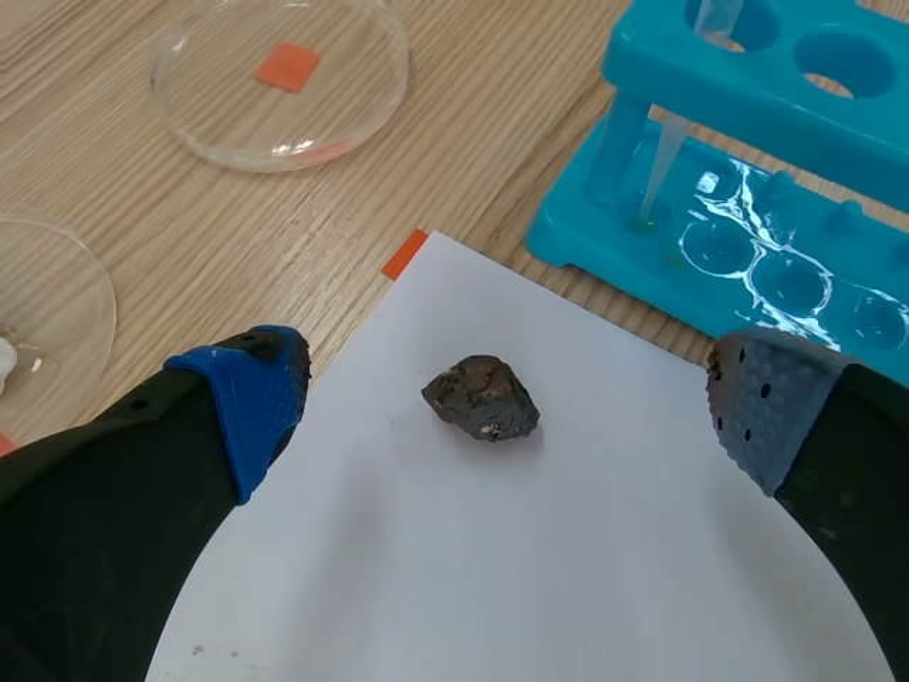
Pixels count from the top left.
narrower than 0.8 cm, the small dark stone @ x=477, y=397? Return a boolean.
false
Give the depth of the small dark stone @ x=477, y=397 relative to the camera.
13.1 cm or so.
